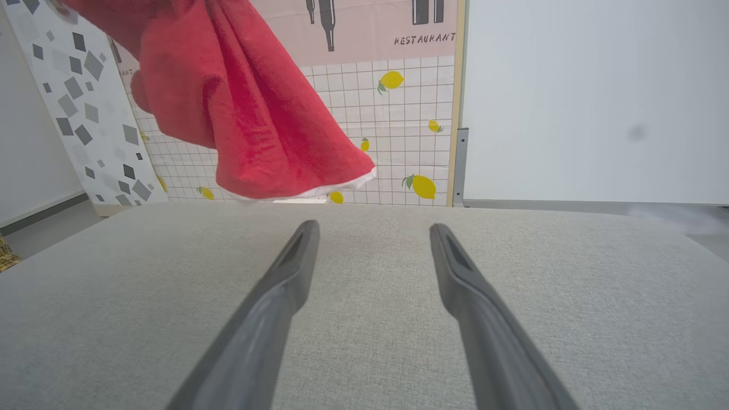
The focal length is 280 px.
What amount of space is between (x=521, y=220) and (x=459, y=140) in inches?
24.50

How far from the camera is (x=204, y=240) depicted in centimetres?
42.4

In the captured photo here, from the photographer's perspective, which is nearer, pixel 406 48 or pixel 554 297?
pixel 554 297

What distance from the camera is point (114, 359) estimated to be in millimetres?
254

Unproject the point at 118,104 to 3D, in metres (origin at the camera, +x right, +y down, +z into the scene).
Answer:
(-0.988, -0.396, 1.090)

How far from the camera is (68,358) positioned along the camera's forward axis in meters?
0.257

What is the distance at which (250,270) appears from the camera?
0.348 metres

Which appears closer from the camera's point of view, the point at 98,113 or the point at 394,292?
the point at 394,292

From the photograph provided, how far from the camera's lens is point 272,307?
0.246 feet

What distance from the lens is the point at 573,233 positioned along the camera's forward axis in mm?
387

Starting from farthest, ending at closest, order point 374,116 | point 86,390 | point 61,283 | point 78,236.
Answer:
1. point 374,116
2. point 78,236
3. point 61,283
4. point 86,390

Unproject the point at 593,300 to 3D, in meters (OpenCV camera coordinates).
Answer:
(0.224, 0.096, 0.273)

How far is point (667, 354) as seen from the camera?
8.60 inches

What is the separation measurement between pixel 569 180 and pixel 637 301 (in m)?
0.909

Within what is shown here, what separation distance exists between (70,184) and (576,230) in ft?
7.835

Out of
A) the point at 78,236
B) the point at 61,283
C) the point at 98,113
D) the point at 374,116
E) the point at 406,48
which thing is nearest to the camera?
the point at 61,283

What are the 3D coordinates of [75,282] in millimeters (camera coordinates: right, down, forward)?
(-387, 105, 358)

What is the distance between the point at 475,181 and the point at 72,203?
89.07 inches

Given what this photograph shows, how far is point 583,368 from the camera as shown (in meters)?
0.214

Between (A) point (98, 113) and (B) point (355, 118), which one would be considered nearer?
(B) point (355, 118)

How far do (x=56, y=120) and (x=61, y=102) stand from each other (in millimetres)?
110

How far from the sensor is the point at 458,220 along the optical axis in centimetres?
44.3

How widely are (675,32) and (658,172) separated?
1.462ft
